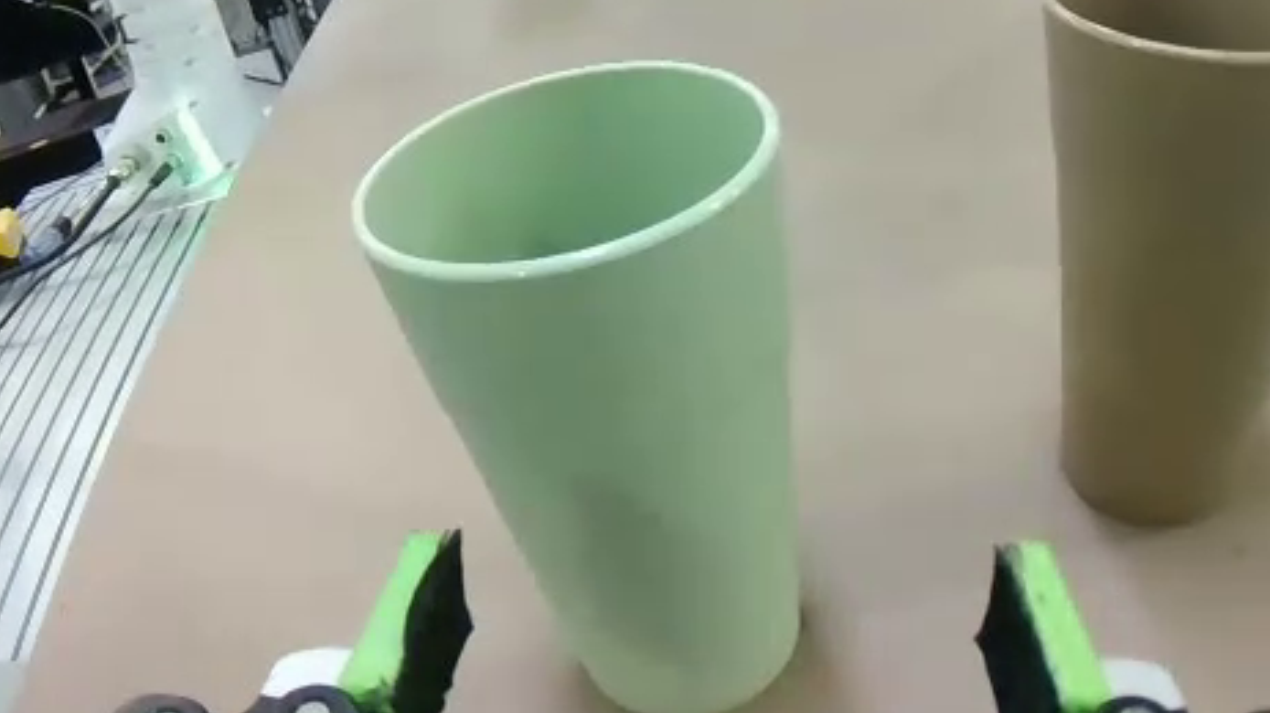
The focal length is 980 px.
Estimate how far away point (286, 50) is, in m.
2.536
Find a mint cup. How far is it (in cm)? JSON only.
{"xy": [593, 371], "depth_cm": 17.5}
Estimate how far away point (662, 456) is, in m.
0.191
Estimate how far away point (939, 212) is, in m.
0.447
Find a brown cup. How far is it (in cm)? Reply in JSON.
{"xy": [1197, 253], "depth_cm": 21.4}
